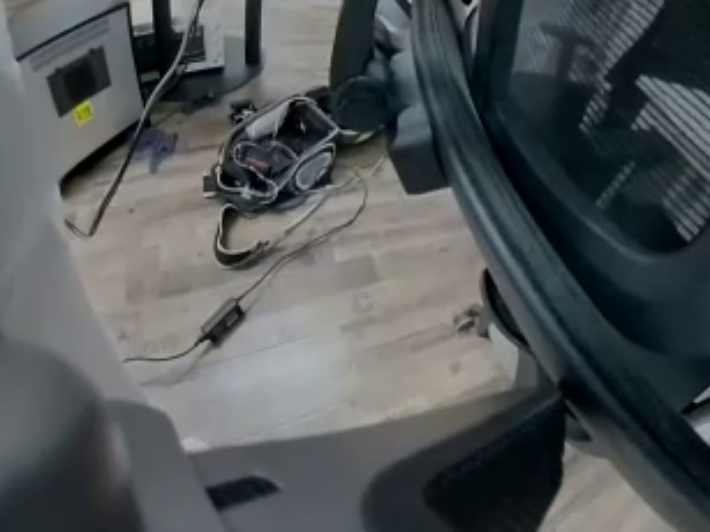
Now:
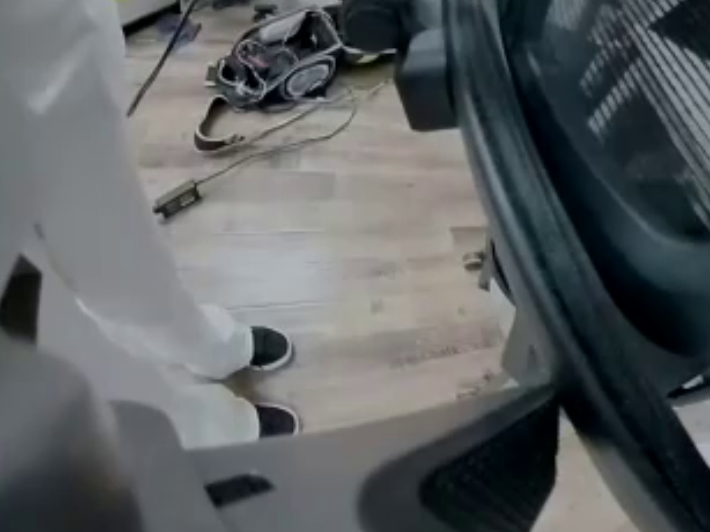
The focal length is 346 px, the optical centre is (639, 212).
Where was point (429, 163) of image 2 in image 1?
[452, 225]
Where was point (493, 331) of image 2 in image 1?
hidden
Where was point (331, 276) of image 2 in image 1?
[404, 353]
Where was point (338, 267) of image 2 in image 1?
[407, 343]
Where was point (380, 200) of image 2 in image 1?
[422, 270]
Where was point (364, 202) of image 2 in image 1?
[408, 276]
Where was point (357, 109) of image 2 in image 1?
[368, 189]
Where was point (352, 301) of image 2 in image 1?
[431, 371]
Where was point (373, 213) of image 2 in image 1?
[421, 285]
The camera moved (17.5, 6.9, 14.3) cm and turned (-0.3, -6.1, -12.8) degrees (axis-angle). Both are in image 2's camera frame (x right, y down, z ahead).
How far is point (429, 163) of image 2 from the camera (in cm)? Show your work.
Same point in image 1: (452, 225)
Lens distortion: too large to triangulate
Depth by eye ≈ 103.8 cm
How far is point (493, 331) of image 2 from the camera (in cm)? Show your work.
Same point in image 1: hidden, so can't triangulate
Depth by eye ≈ 92.1 cm
